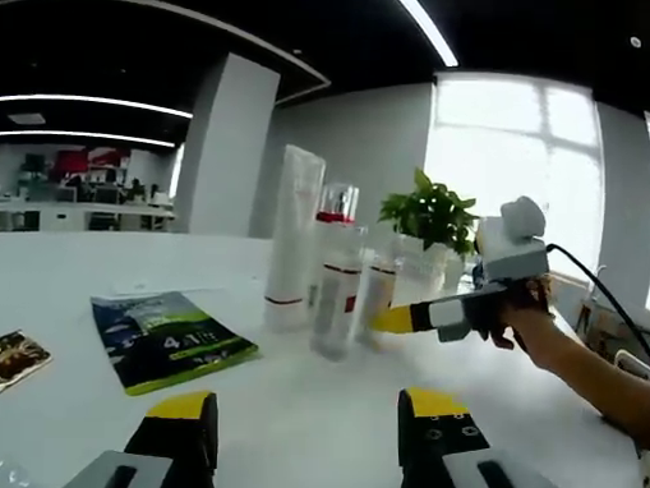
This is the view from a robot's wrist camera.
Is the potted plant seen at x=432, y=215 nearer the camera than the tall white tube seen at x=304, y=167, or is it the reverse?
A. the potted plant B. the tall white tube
B. the tall white tube

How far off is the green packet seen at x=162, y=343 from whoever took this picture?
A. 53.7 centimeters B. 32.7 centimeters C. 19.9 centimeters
C. 19.9 centimeters

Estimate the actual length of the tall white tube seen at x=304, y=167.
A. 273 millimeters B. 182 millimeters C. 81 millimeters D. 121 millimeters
B. 182 millimeters

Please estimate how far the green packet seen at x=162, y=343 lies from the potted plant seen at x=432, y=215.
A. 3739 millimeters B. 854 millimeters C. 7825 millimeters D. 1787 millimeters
B. 854 millimeters

